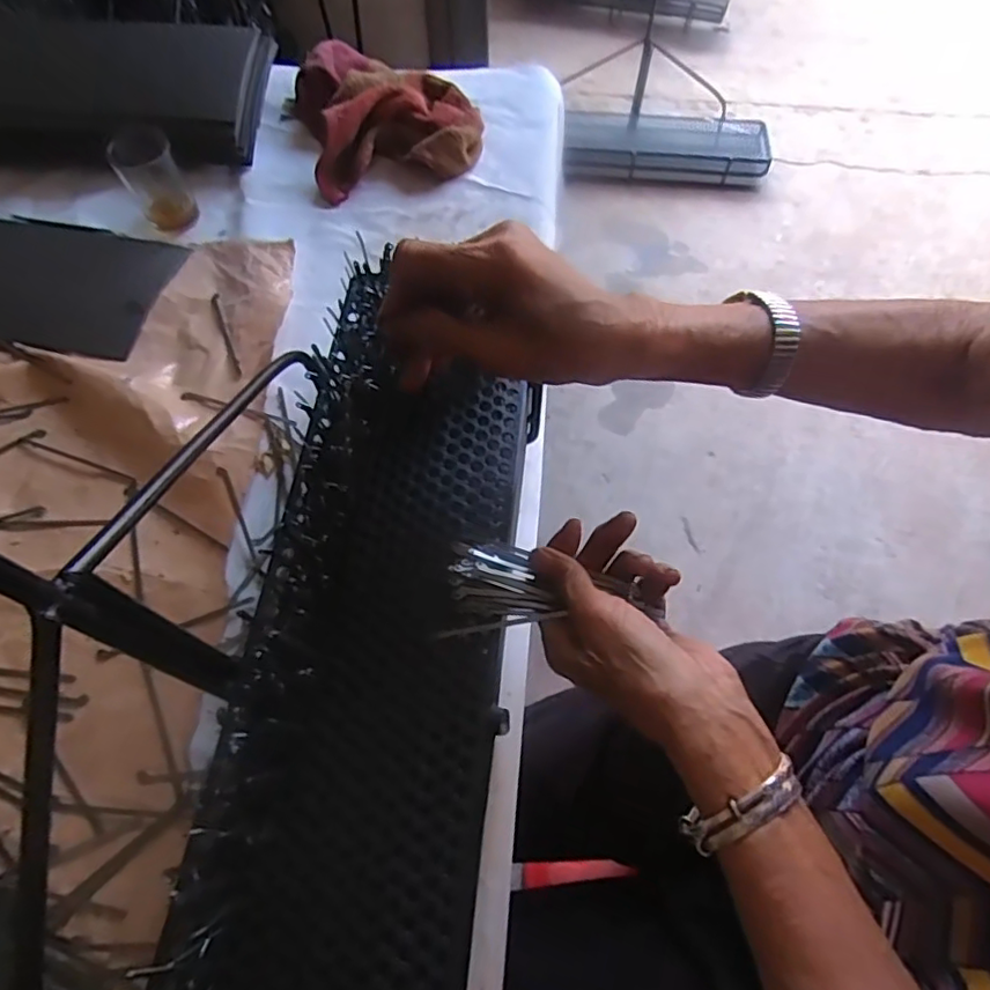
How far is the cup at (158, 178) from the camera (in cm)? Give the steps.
Opposite edges: (122, 127), (187, 229)
True size ≈ 11.4 cm
Size in the image = √((187 - 122)² + (229 - 127)²) = 121 px
Focal length ≈ 650 px
Distance = focal length × true size / size in the image = 650 × 11.4 / 121 = 61.2 cm
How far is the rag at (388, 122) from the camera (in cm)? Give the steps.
Opposite edges: (297, 117), (481, 117)
True size ≈ 19.1 cm
Size in the image = 481 - 297 = 184 px
Distance = focal length × true size / size in the image = 650 × 19.1 / 184 = 67.5 cm
